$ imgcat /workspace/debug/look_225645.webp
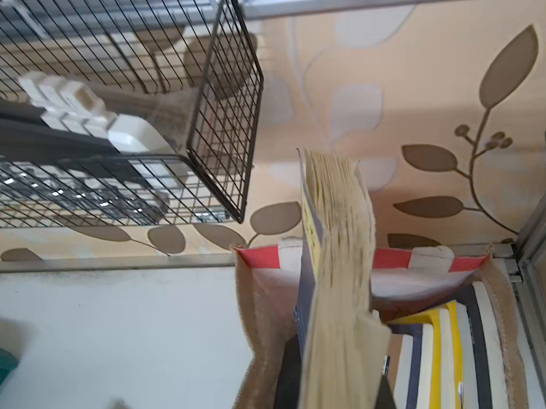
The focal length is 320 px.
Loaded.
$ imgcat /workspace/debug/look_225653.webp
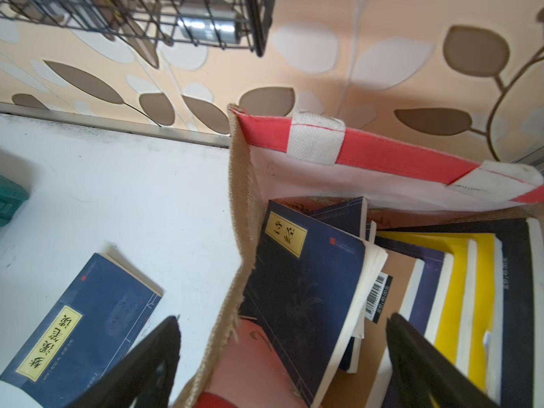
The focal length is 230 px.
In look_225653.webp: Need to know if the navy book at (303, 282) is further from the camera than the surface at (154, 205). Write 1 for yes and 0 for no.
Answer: 0
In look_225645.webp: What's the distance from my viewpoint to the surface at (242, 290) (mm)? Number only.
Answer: 298
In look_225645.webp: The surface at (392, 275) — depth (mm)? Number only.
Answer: 307
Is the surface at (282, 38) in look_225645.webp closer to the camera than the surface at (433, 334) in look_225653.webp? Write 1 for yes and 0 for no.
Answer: 0
